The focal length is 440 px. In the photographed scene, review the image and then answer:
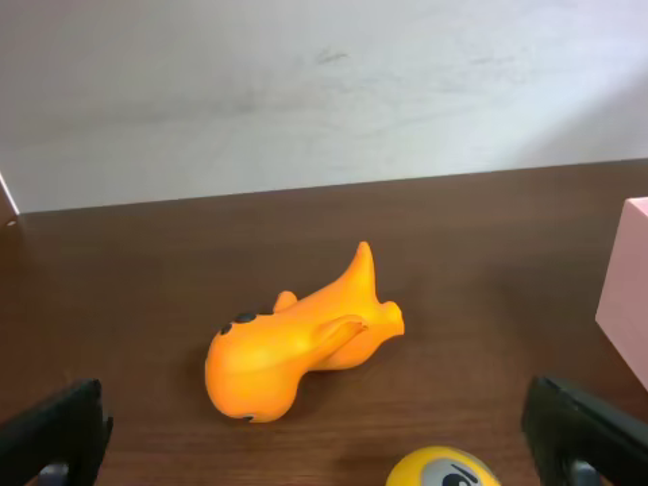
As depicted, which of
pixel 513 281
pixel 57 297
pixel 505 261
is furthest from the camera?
pixel 57 297

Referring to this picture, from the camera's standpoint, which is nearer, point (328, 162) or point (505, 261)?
point (505, 261)

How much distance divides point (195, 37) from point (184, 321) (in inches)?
14.33

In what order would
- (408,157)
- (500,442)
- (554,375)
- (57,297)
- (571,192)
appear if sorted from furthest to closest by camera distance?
(408,157)
(571,192)
(57,297)
(554,375)
(500,442)

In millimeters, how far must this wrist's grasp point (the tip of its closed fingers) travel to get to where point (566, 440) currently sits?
49

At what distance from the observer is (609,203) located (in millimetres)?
489

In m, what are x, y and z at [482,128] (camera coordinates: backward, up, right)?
(-0.577, 0.150, 0.208)

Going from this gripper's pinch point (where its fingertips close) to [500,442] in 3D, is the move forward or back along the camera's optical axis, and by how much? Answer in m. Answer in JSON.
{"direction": "forward", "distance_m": 0.166}

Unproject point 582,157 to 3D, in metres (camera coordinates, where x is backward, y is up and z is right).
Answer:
(-0.584, 0.115, 0.345)

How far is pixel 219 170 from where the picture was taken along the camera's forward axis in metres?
0.63

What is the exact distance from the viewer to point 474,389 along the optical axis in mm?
296

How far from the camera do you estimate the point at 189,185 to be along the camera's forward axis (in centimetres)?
64.9

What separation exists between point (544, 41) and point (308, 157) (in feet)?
1.06

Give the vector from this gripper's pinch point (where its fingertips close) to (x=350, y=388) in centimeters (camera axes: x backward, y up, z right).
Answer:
(-21.5, -6.9, 2.0)

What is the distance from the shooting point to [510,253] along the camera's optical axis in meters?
0.43

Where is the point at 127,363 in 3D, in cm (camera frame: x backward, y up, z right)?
(-36.1, -10.0, -16.3)

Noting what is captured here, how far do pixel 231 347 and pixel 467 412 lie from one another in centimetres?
15.6

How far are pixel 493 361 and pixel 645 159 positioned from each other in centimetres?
44.1

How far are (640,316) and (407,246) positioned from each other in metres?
0.22

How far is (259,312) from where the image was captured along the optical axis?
0.40 m

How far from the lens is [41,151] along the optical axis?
64.1 centimetres

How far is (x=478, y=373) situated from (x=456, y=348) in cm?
2.6

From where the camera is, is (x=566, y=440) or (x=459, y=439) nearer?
(x=566, y=440)

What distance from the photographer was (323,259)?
46.3 centimetres

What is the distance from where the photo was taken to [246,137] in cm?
60.6

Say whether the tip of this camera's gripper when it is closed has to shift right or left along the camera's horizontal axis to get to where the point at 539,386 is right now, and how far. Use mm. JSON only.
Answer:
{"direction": "right", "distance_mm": 46}

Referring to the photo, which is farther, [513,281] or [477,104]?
[477,104]
